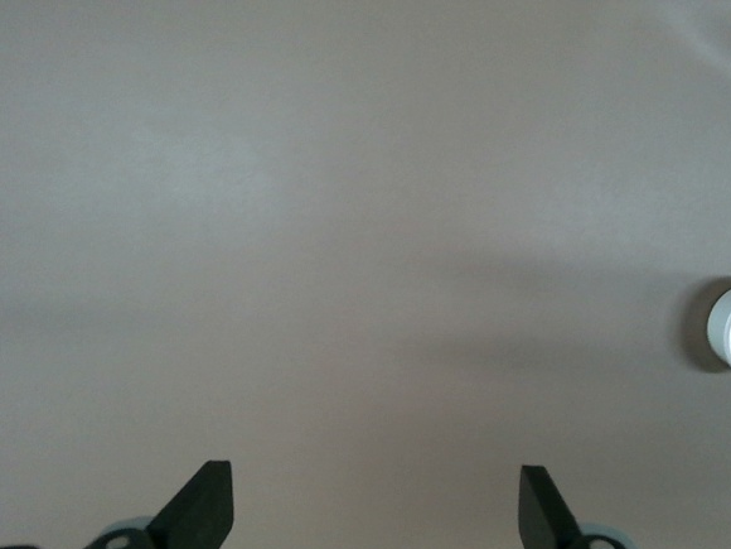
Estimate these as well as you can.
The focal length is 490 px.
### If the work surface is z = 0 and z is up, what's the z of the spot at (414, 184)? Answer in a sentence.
Its height is 0.0 cm.

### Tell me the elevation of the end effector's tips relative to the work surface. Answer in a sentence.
The drop is 37.8 cm.

